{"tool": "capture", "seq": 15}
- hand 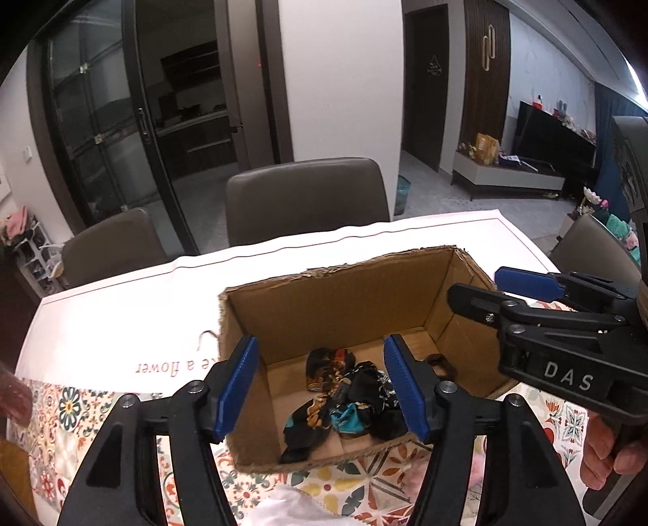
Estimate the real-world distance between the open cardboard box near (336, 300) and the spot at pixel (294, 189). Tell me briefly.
36.7cm or so.
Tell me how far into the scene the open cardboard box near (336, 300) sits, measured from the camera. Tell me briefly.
The open cardboard box near (336, 300) sits about 23.5cm away.
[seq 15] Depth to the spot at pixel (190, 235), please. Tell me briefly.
That's 145.7cm.
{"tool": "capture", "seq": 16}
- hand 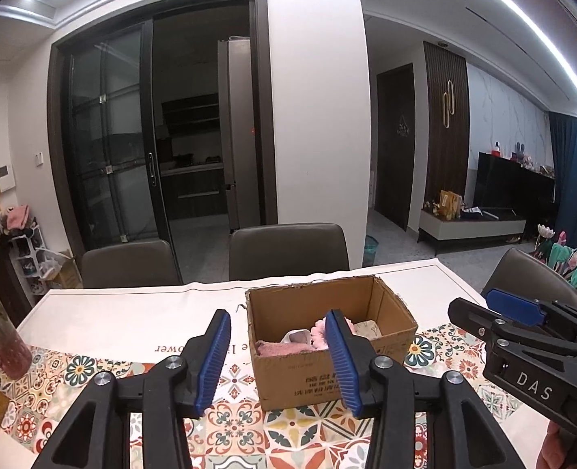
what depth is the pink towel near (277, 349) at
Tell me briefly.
Looks like 32.8cm.
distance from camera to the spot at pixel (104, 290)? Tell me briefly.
That's 63.5cm.
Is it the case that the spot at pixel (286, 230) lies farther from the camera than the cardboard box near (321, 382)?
Yes.
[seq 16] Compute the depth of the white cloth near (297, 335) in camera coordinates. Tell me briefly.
Around 34.6cm.
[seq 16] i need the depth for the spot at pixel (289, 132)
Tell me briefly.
133.4cm.
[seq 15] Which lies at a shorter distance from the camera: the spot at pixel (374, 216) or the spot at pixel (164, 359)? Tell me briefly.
The spot at pixel (164, 359) is closest.
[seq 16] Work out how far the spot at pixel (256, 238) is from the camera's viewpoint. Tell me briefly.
It's 76.4cm away.
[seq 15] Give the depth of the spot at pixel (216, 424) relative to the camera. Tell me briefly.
Somewhere near 6.5cm.
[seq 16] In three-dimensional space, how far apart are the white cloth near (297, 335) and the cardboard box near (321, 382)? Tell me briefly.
Looks like 7.9cm.
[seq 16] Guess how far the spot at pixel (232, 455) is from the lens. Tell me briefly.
Somewhere near 24.6cm.
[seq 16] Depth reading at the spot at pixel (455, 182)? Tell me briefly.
Looks like 241.9cm.
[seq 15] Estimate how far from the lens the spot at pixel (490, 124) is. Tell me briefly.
The depth is 179.5cm.
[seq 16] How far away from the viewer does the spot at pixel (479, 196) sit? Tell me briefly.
It's about 238.3cm away.
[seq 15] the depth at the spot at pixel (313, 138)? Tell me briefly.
About 110.6cm.
